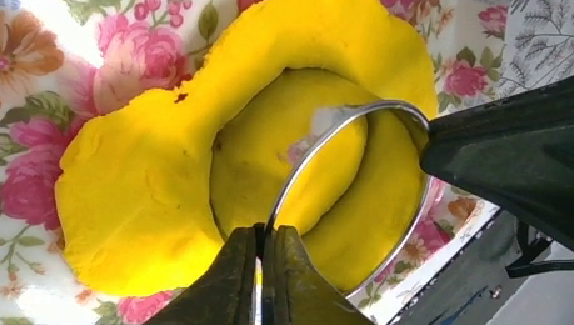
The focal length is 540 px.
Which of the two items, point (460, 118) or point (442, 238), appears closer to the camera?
point (460, 118)

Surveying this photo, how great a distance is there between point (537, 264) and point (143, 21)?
345 mm

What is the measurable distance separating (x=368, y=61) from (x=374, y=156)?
0.104ft

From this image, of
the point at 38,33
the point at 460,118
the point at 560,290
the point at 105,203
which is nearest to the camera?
the point at 38,33

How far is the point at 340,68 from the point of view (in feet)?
0.516

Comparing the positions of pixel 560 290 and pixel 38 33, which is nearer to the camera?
pixel 38 33

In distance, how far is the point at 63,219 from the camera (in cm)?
13.1

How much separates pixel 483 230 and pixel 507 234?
0.036 m

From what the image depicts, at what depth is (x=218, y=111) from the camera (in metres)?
0.141

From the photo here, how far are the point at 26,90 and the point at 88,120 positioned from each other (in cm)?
1.6

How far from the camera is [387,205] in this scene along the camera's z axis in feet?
0.572

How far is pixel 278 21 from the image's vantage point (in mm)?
141

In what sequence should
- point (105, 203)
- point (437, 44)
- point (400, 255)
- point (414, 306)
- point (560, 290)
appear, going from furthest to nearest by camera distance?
1. point (560, 290)
2. point (414, 306)
3. point (400, 255)
4. point (437, 44)
5. point (105, 203)

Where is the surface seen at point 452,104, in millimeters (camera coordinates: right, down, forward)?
(69, -24, 228)

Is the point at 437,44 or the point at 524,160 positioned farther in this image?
the point at 437,44

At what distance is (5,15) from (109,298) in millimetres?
87

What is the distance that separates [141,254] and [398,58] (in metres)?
0.097

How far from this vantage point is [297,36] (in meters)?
0.147

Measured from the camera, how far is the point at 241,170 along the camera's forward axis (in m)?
0.147

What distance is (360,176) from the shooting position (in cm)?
17.9

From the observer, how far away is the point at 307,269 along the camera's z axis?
10.4 centimetres

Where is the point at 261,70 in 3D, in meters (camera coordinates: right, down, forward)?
(-0.007, -0.025, 0.145)

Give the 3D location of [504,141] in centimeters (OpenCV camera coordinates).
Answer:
(6.1, -0.6, 15.2)
